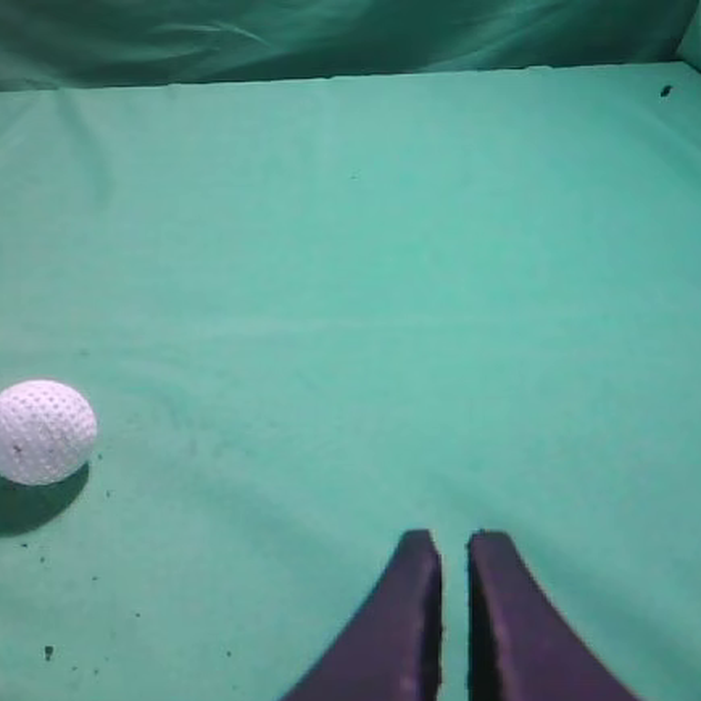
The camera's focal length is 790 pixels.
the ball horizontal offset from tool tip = Left by 5.6in.
